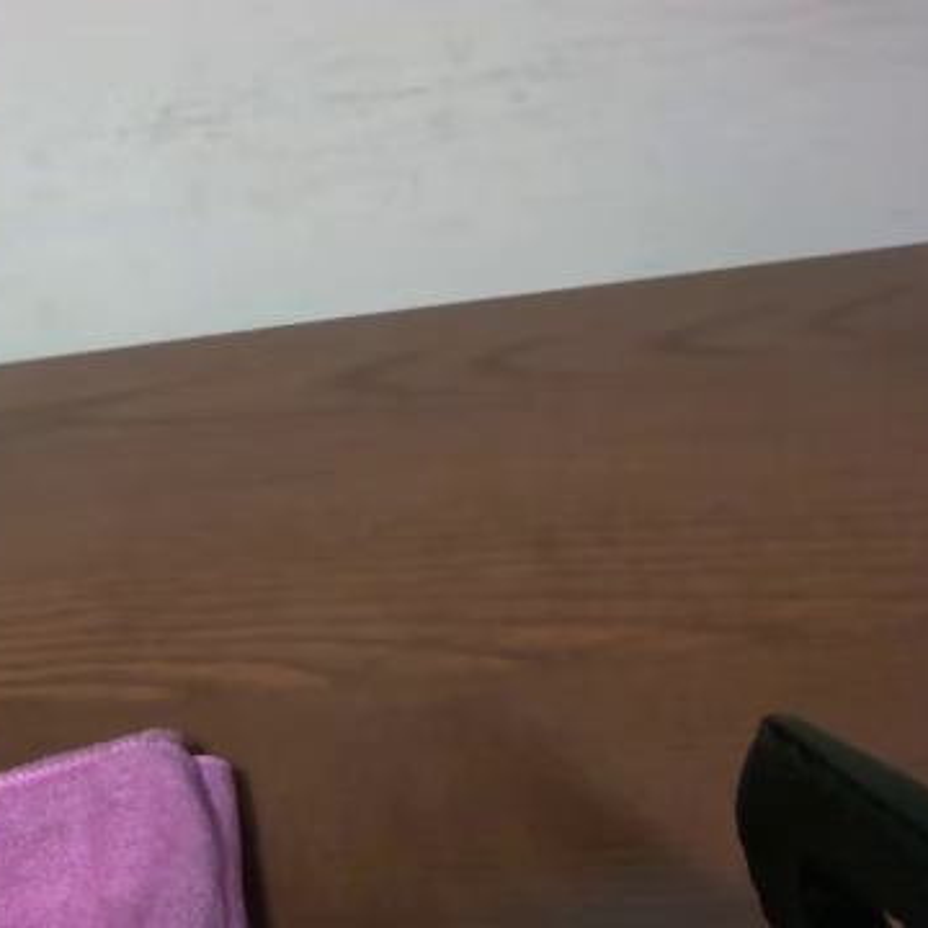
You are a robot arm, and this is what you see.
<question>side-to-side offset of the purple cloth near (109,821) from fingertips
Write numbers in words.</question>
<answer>Sixty-eight millimetres to the left.</answer>
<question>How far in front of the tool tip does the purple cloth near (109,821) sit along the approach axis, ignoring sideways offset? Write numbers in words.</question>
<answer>One hundred four millimetres.</answer>
